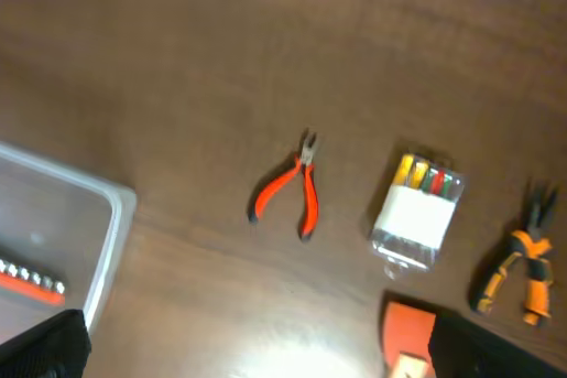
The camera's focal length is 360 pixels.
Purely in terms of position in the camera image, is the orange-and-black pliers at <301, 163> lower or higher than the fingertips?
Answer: higher
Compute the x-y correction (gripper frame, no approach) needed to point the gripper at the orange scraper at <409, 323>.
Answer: right by 0.169 metres, then down by 0.221 metres
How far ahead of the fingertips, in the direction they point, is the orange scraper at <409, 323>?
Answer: 0.231 metres
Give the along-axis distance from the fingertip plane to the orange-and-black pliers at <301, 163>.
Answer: 0.287 metres
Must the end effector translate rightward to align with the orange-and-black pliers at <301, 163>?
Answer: yes
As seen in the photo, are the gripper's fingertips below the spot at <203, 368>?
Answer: no
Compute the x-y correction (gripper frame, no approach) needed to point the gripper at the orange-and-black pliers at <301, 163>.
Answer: right by 0.046 metres, then down by 0.054 metres
